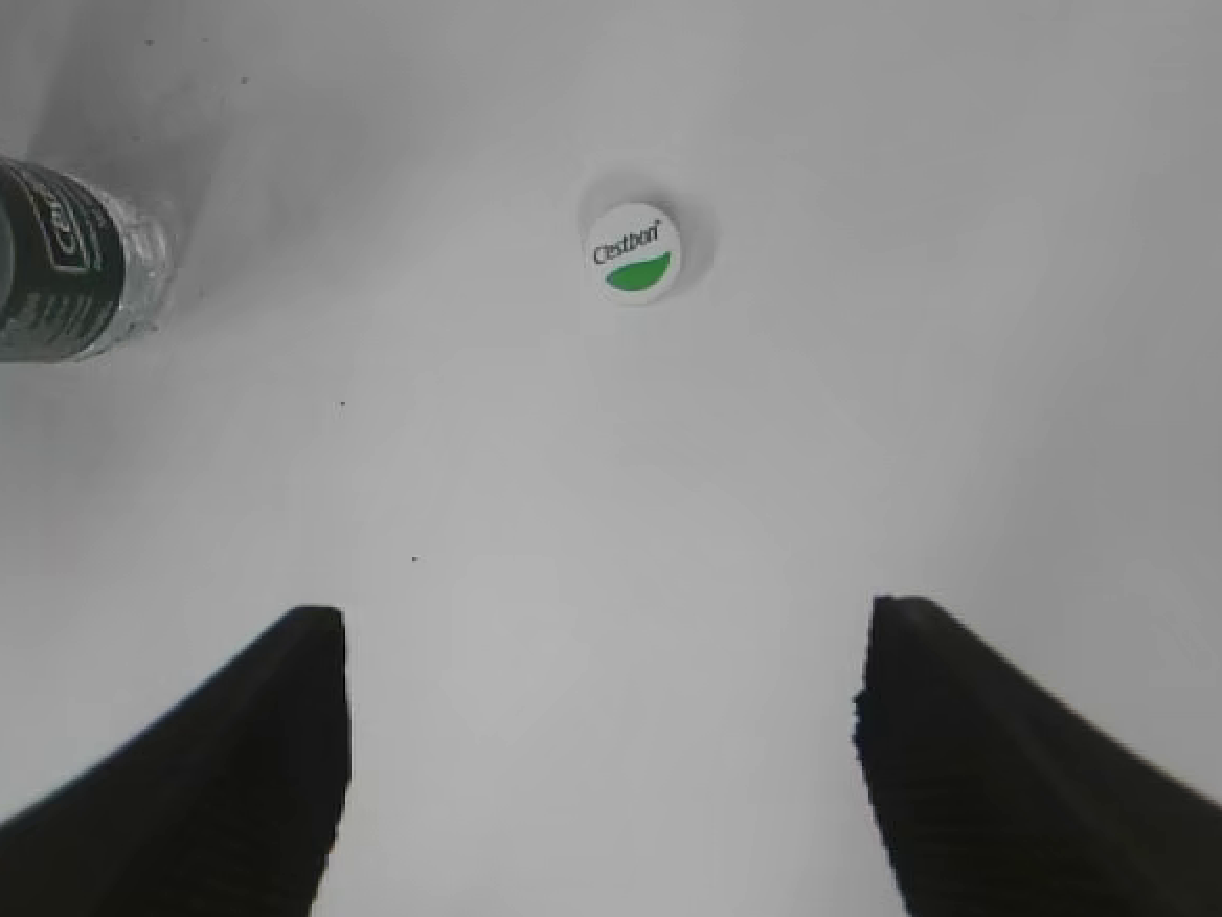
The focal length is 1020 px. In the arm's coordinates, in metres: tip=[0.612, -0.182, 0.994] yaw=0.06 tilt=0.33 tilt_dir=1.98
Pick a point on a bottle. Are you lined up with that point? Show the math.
Bottle: pixel (57, 271)
Going straight down, the gripper lands at: (673, 466)
Gap right in the image ≈ -0.162 m
Gap up in the image ≈ 0.058 m
Image right, in the arm's axes = (cos(yaw), sin(yaw)) = (cos(0.06), sin(0.06)) = (0.998, 0.060)
Image up, in the arm's axes = (-sin(yaw), cos(yaw)) = (-0.060, 0.998)
Move = gap right * image right + gap up * image up = -0.162 * (0.998, 0.060) + 0.058 * (-0.060, 0.998) = (-0.165, 0.048) m
Target = tip + move = (0.612, -0.182) + (-0.165, 0.048) = (0.447, -0.134) m
Distance to move = sqrt((-0.165)^2 + 0.048^2) = 0.172 m
Lined up (within 0.02 m)? 0.172 >= 0.02, so no
